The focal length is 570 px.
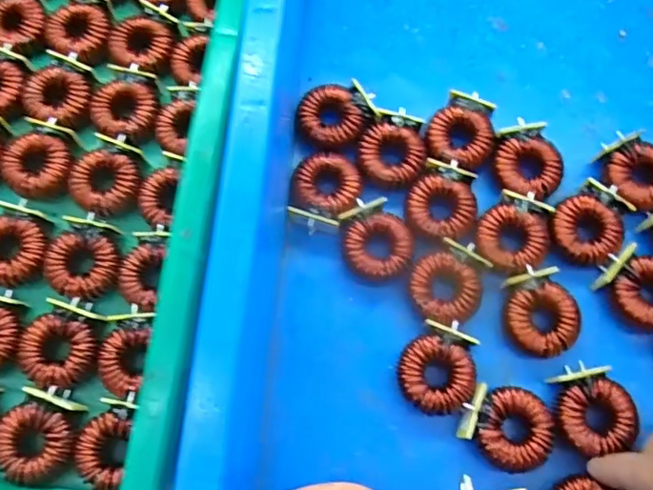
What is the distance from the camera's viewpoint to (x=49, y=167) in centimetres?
29.6

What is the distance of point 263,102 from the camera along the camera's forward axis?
0.218 metres

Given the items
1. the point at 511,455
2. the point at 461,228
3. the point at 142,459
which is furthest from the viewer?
the point at 461,228

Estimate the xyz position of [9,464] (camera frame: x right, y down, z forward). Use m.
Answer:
(-0.142, 0.098, 0.253)

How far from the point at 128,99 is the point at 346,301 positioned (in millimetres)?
161

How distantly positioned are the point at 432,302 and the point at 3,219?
0.218m

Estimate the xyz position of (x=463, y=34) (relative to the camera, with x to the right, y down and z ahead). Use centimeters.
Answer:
(8.1, -12.5, 33.5)

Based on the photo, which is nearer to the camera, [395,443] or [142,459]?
[142,459]

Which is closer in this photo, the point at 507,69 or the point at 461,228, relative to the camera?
the point at 461,228

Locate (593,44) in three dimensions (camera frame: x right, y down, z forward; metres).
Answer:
(0.156, -0.117, 0.331)

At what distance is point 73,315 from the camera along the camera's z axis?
0.272 metres

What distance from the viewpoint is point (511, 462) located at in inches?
9.86

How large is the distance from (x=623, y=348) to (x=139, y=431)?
231 mm

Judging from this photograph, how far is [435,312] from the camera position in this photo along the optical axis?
10.66 inches

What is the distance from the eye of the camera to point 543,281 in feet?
0.898

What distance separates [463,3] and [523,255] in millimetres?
164

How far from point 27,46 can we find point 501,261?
0.932 ft

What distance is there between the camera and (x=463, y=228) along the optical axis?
284 mm

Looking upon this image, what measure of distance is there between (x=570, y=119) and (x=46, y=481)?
324mm

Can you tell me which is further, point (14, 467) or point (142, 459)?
point (14, 467)

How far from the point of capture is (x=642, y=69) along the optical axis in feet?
1.072

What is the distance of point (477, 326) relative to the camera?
28.5cm

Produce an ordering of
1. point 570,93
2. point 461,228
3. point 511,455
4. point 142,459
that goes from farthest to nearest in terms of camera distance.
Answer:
point 570,93 → point 461,228 → point 511,455 → point 142,459
